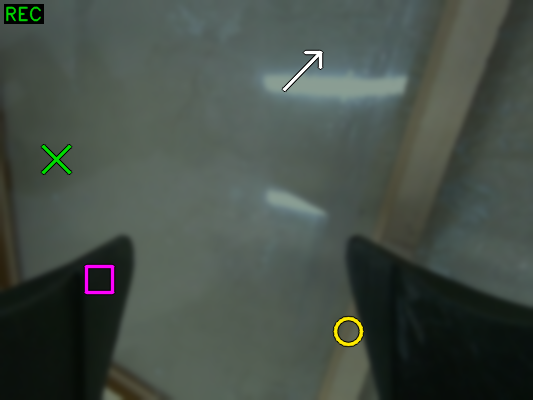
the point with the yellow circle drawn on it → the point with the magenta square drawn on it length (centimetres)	13.1
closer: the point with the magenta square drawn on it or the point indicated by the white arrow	point with the magenta square drawn on it
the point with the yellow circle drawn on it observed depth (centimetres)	18.8
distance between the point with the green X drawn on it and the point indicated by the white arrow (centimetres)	21.2
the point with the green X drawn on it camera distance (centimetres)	26.6
